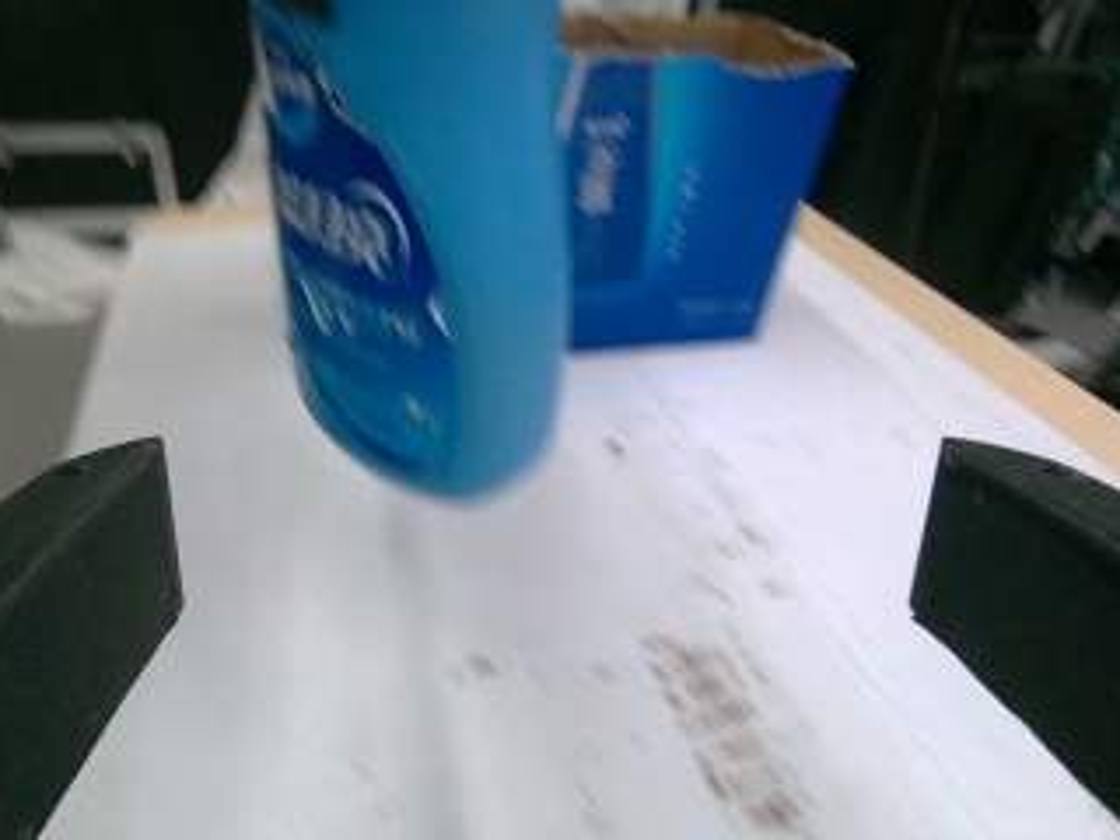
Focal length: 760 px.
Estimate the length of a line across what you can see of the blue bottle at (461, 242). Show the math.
True span ≈ 6.0 cm
Endpoints: (284, 253), (563, 236)
Span in pixels = √((563 - 284)² + (253 - 236)²) = 280 px
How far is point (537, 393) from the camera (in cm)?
17.7
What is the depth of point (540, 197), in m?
0.154
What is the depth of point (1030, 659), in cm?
7.7
